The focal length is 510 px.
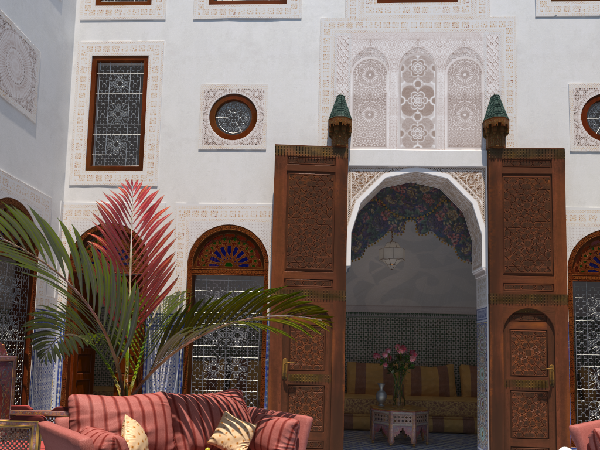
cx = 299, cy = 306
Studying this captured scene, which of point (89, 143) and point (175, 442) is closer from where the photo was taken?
point (175, 442)

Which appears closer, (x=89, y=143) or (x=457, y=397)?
(x=89, y=143)

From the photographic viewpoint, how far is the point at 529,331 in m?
3.85

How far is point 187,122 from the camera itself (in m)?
4.17

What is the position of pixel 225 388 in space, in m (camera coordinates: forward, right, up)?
(6.27, -0.91, -1.01)

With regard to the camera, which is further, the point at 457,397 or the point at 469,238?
the point at 457,397

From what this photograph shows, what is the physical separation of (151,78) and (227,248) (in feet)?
5.08

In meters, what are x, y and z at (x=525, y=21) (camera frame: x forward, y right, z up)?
(4.11, 1.81, 2.28)

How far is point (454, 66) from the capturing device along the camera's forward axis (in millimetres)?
4100

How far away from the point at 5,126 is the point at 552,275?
399cm

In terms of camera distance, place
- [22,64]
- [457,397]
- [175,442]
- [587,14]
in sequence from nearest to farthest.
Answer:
[175,442] → [22,64] → [587,14] → [457,397]

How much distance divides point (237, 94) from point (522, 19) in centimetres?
237

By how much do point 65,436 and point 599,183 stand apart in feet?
13.3

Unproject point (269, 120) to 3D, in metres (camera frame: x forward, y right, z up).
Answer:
(4.14, -0.25, 1.49)

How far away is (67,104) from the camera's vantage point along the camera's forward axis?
420 cm

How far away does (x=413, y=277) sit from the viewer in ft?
20.6

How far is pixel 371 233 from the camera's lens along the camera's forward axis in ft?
14.1

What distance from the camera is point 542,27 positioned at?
161 inches

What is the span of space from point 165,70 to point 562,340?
3.79m

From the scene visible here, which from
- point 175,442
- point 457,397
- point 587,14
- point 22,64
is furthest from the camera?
point 457,397

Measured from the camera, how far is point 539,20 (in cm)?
411

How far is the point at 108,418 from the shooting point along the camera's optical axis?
262 cm

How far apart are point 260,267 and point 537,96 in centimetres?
257
